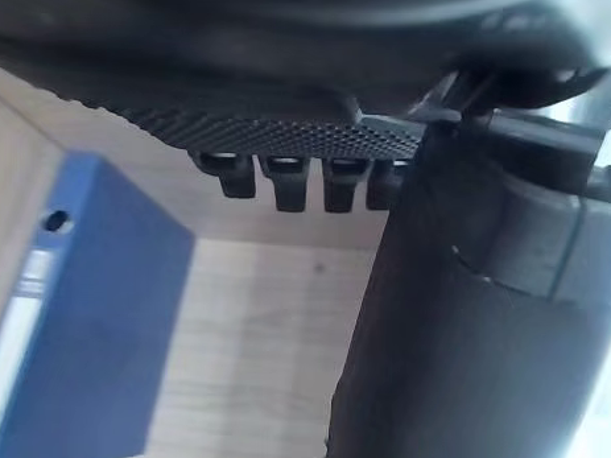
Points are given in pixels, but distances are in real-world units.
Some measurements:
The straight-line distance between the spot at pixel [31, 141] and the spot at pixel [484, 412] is 453 mm.
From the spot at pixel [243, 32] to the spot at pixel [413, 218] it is 30 mm.
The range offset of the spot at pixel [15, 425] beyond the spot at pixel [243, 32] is 296 mm.
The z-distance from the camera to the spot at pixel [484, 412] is 49 mm.
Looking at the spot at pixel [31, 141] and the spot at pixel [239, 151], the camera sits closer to the spot at pixel [239, 151].
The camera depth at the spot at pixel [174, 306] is 562 mm.
